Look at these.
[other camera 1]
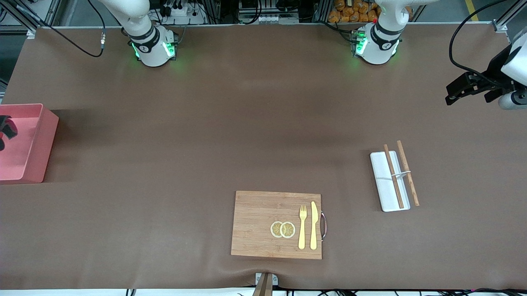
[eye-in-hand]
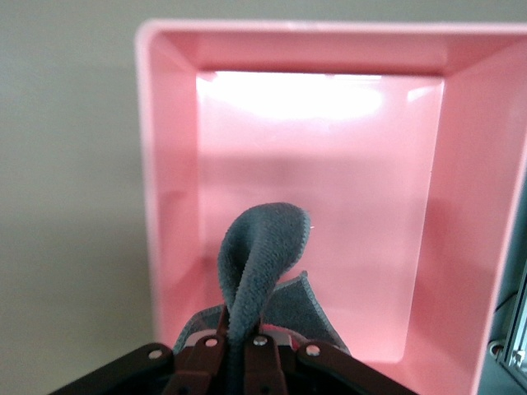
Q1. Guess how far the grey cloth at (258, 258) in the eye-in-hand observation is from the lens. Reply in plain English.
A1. As far as I can tell, the grey cloth at (258, 258) in the eye-in-hand observation is 0.137 meters from the camera.

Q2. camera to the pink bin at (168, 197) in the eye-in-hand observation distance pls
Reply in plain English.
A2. From the lens, the pink bin at (168, 197) in the eye-in-hand observation is about 0.245 meters away.

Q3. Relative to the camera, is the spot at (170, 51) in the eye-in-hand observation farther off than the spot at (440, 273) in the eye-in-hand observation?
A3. No.

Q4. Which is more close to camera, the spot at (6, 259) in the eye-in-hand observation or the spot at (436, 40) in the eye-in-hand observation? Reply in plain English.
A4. Comparing the spot at (6, 259) in the eye-in-hand observation with the spot at (436, 40) in the eye-in-hand observation, the nearer to the camera is the spot at (436, 40) in the eye-in-hand observation.

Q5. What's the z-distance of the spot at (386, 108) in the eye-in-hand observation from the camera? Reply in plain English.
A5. The distance from the camera to the spot at (386, 108) in the eye-in-hand observation comes out to 0.292 meters.

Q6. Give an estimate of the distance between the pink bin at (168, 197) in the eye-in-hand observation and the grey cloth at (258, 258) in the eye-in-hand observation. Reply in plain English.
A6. The pink bin at (168, 197) in the eye-in-hand observation and the grey cloth at (258, 258) in the eye-in-hand observation are 0.132 meters apart.

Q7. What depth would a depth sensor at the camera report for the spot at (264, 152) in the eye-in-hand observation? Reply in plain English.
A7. The spot at (264, 152) in the eye-in-hand observation appears at a camera distance of 0.304 meters.

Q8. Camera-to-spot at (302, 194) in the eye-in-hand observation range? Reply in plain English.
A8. The camera sees the spot at (302, 194) in the eye-in-hand observation at a depth of 0.313 meters.

